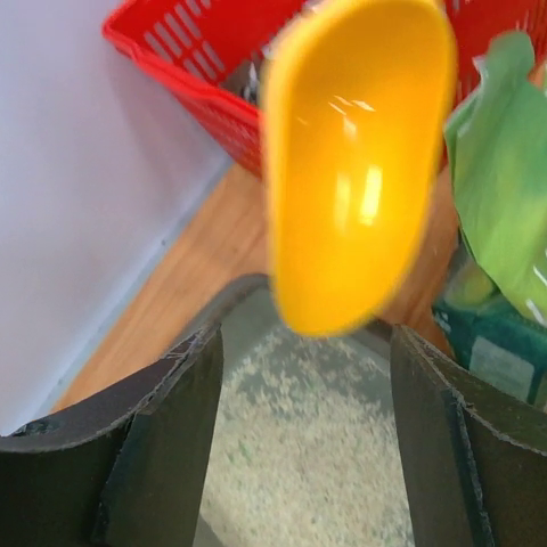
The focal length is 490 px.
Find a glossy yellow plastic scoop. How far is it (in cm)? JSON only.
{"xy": [359, 67], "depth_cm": 15.1}
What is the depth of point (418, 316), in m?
0.50
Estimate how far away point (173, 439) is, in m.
0.09
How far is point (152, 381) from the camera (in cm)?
9.7
